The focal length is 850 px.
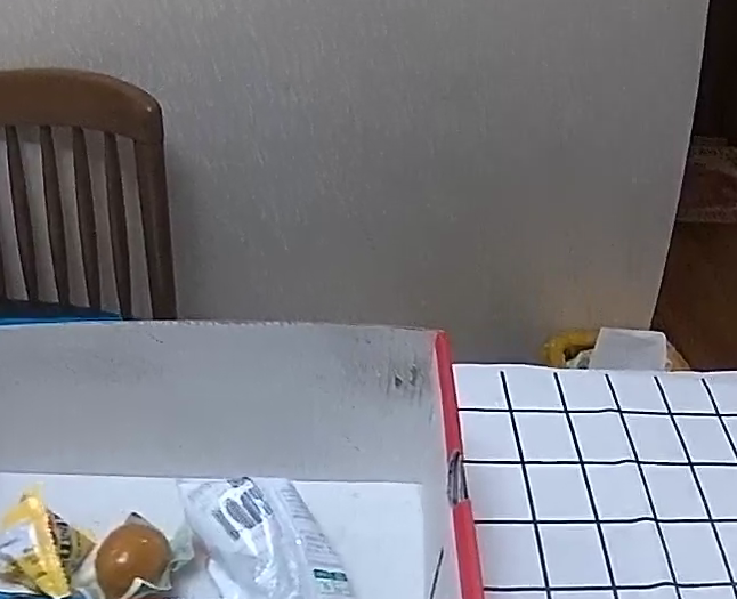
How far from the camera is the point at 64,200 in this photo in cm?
114.1

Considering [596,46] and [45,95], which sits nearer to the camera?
[45,95]

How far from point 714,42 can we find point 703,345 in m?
1.382

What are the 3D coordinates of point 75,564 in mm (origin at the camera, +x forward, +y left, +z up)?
(396, 147, -133)

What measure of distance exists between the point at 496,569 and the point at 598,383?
18.4cm

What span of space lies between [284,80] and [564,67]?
15.47 inches

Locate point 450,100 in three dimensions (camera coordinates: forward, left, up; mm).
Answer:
(1175, -121, 279)

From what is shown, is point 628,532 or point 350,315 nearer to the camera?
point 628,532

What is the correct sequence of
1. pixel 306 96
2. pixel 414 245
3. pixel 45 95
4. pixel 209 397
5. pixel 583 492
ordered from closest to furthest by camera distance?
pixel 209 397
pixel 583 492
pixel 45 95
pixel 306 96
pixel 414 245

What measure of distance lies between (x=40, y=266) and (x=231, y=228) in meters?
0.288

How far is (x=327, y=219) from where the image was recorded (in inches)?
49.25

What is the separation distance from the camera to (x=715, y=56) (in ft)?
9.231

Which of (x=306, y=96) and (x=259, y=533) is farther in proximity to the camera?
(x=306, y=96)

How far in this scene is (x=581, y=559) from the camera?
44.1 cm

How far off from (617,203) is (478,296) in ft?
0.887

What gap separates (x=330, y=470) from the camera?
0.471m

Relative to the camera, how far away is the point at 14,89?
102.9cm

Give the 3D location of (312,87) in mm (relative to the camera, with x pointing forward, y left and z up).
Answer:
(1139, 68, 291)

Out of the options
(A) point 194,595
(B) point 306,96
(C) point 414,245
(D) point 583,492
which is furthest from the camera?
(C) point 414,245

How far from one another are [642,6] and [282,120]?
0.543 m

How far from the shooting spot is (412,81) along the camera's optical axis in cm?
115.2

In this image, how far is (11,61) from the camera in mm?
1053

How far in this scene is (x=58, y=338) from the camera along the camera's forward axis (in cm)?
41.9
